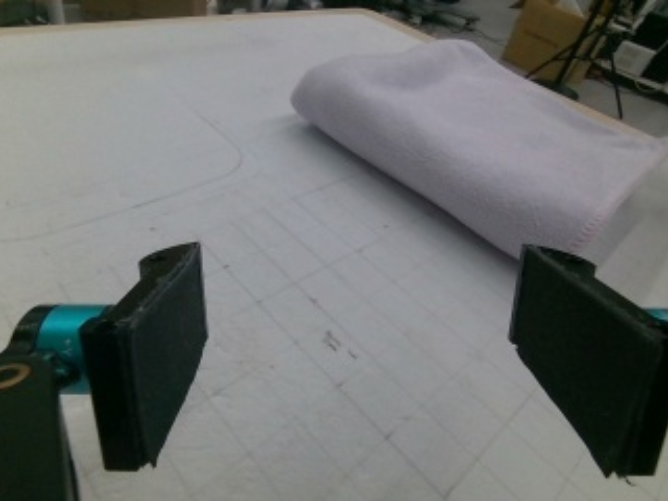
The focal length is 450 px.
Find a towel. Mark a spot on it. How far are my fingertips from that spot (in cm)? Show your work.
Where the fingertips would meet: pixel (357, 275), depth ≈ 11.2 cm
Towel: pixel (489, 134), depth ≈ 25.6 cm
Ahead = object depth - fingertip depth = 25.6 - 11.2 = 14.4 cm
Right of the fingertips ≈ 8.9 cm
Down from the fingertips ≈ -7.2 cm
Distance = √(ahead² + right² + down²) = √(14.4² + 8.9² + (-7.2)²) = 18.4 cm
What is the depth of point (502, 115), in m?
0.287
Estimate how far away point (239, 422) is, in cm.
14.2
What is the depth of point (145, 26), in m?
0.400
